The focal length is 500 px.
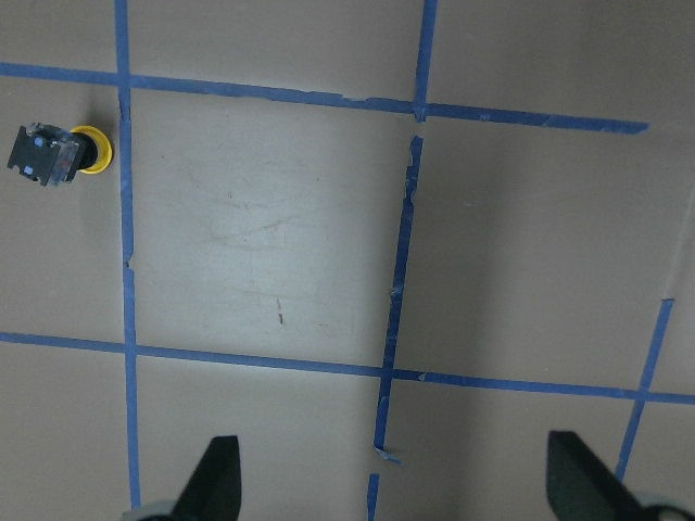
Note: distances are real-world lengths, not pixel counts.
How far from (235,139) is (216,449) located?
0.325m

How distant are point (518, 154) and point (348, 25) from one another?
0.562ft

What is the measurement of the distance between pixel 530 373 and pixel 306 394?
21.1 centimetres

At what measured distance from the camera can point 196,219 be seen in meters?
0.436

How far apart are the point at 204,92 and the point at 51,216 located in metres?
0.175

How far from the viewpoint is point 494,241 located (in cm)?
43.6

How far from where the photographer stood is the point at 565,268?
44.1 cm

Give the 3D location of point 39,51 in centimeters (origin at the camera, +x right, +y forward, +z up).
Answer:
(-24.9, 40.1, 16.9)

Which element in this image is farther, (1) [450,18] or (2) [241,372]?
(2) [241,372]

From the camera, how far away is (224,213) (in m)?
0.434

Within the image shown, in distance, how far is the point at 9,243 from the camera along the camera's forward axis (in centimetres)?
44.5

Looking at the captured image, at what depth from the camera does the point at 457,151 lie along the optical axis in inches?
16.35

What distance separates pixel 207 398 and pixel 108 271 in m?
0.150

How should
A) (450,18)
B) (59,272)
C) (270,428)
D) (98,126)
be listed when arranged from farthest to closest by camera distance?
(270,428)
(59,272)
(98,126)
(450,18)

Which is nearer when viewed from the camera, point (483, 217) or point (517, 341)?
point (483, 217)

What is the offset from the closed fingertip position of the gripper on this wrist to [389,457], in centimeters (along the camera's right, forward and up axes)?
(2.6, 33.8, -13.5)

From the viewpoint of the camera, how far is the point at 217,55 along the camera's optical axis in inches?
15.69

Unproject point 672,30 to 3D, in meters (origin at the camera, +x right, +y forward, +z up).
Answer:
(0.249, 0.386, 0.179)

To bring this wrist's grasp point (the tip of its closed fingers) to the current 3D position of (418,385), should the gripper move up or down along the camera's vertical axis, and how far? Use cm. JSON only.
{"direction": "down", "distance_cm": 5.9}

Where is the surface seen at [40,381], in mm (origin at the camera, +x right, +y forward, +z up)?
(-297, 482, -114)

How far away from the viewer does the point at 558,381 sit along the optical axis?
0.471 m

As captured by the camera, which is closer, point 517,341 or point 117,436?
point 517,341

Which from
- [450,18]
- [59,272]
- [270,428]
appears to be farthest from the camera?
[270,428]

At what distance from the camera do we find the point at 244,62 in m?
0.400

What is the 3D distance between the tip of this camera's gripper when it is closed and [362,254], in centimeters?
28.8

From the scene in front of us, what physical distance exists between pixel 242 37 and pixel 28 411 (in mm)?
409

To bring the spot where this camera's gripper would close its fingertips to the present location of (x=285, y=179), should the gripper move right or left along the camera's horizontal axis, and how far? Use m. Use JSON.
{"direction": "left", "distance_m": 0.068}
